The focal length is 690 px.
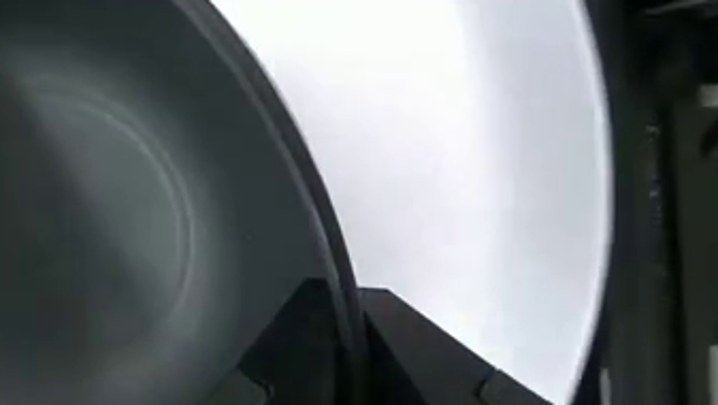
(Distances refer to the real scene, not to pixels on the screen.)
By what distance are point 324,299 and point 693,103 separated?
13.2 centimetres

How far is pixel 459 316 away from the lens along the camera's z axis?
0.156 meters

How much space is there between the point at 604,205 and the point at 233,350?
0.083 m

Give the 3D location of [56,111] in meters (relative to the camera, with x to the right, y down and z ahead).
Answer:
(-0.058, -0.017, 0.125)

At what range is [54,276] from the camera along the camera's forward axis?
0.133m

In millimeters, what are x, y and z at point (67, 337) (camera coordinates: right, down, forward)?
(-59, 27, 134)

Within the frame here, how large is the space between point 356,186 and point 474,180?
0.083ft

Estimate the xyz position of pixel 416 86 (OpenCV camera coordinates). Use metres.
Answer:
(0.012, -0.025, 0.152)

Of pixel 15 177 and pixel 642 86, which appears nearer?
pixel 15 177

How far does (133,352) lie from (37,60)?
59mm

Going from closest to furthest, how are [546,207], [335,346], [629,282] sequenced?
[335,346], [546,207], [629,282]

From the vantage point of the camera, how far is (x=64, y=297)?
0.438 feet

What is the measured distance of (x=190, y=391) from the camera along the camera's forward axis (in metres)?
0.131

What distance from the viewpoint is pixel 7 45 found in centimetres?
11.8

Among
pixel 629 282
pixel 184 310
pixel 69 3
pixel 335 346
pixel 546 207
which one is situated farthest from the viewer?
pixel 629 282

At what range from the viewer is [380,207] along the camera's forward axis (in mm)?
154

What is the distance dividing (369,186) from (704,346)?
108 mm

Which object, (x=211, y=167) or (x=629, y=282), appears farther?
(x=629, y=282)

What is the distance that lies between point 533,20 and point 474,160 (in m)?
0.032

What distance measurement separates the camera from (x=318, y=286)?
0.103m

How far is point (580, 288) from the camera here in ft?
0.505

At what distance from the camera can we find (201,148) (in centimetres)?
12.2

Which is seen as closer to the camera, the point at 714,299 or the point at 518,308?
the point at 518,308
